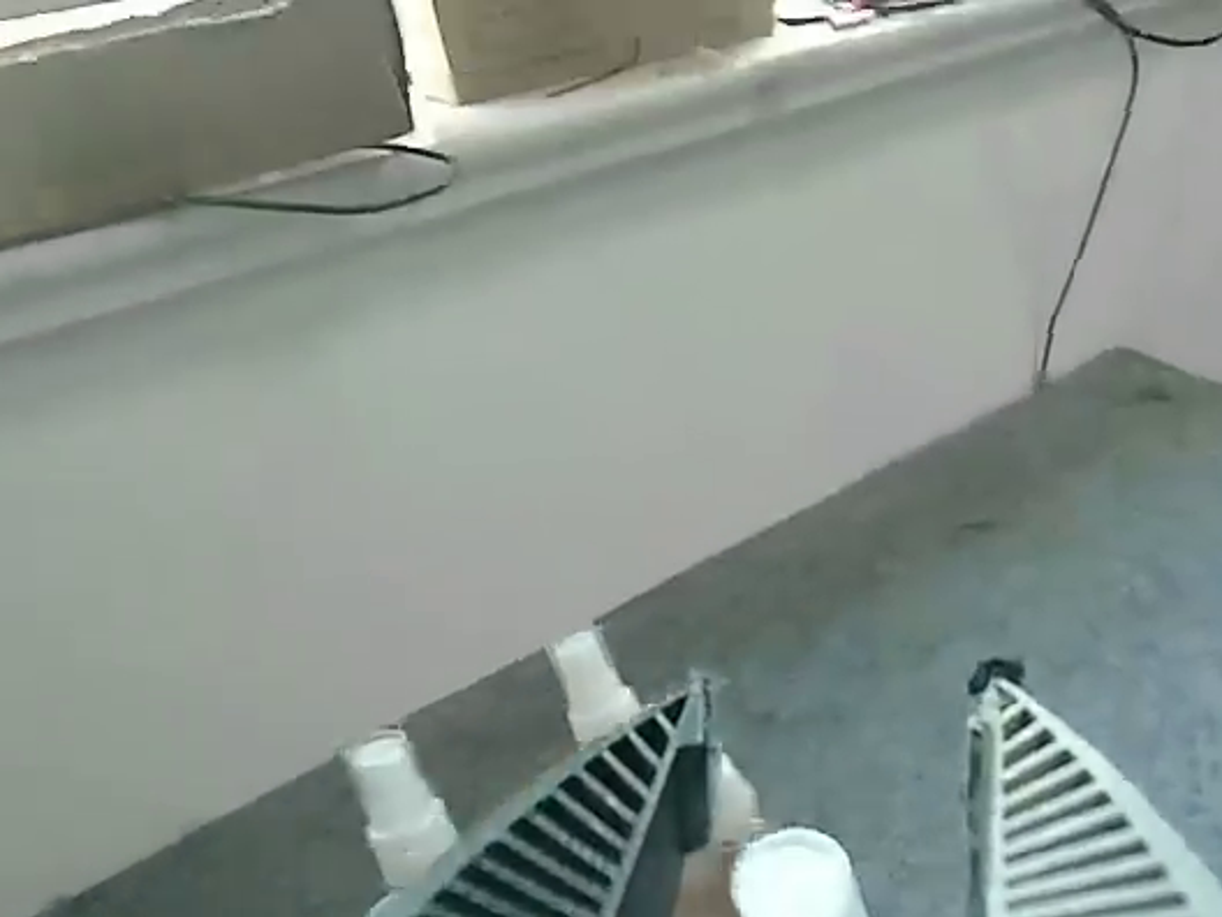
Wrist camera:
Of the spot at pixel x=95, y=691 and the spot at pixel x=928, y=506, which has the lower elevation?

spot at pixel x=928, y=506

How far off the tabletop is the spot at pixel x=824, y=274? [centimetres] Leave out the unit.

14.1

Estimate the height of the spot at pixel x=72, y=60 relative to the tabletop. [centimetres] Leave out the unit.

32.3

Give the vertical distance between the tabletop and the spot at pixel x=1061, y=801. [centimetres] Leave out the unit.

26.0

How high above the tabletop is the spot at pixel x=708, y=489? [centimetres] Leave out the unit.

4.5

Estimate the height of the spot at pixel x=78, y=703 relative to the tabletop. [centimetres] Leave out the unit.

8.6

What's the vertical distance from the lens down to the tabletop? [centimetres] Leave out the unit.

34.0

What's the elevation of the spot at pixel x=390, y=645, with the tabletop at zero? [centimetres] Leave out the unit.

4.4

